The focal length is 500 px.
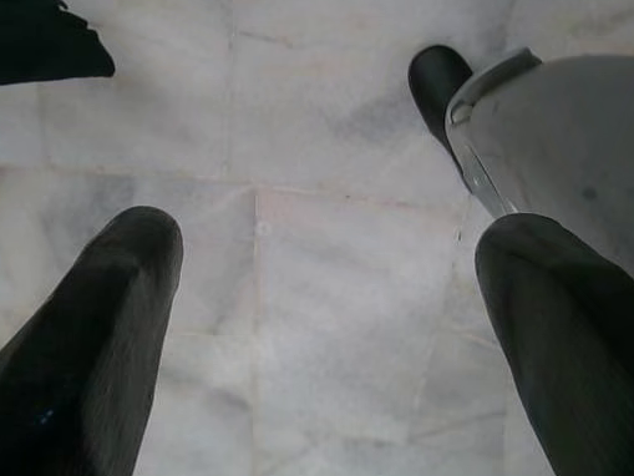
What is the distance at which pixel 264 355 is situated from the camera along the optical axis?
28.22 inches

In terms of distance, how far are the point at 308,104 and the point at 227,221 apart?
18.5 cm

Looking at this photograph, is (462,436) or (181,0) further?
(462,436)

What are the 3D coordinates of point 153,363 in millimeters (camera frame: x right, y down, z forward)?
(-28, 21, 85)

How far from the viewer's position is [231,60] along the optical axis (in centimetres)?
57.7

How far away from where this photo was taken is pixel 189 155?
2.052 ft

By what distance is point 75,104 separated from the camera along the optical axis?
61.9 centimetres

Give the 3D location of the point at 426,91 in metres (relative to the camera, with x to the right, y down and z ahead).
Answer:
(0.118, -0.158, 0.540)

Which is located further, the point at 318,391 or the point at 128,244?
the point at 318,391

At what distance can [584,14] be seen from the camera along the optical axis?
51.8cm

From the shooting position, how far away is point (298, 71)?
1.878 feet

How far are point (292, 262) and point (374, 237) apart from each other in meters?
0.112

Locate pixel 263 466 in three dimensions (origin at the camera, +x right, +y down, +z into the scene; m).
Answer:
(-0.084, 0.356, 0.792)

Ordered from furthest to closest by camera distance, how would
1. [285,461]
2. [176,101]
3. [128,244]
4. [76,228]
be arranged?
[285,461]
[76,228]
[176,101]
[128,244]

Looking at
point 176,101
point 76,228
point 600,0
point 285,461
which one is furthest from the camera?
point 285,461

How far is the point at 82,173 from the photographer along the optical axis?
65.4 cm

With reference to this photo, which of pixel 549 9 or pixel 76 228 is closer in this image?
pixel 549 9

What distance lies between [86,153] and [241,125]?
0.710ft

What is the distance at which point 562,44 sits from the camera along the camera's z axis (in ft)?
1.740

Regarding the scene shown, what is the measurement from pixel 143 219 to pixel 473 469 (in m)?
0.768

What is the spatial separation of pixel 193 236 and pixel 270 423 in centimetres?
30.9

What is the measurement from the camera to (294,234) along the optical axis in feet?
2.117

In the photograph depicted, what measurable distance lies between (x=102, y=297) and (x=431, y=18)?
549 millimetres
